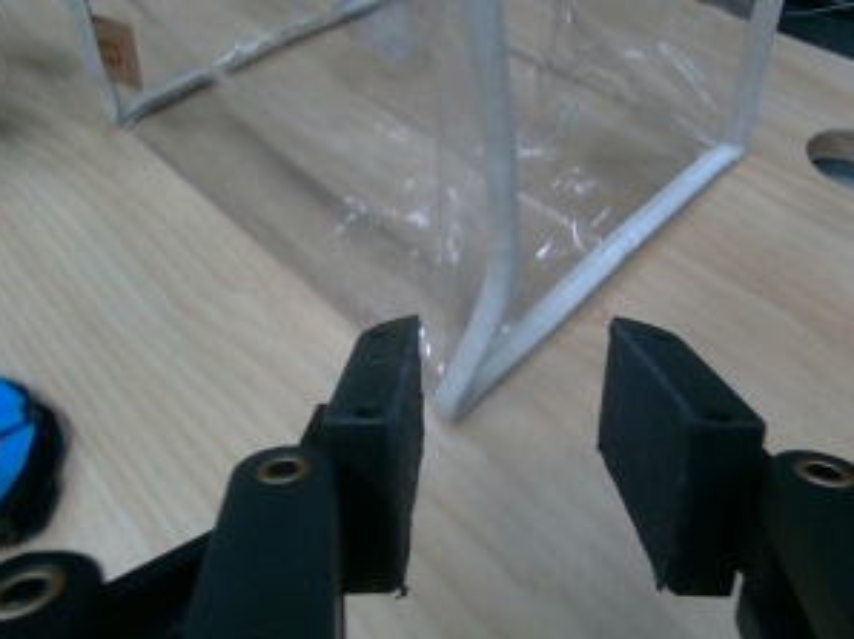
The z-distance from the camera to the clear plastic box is 34 centimetres.
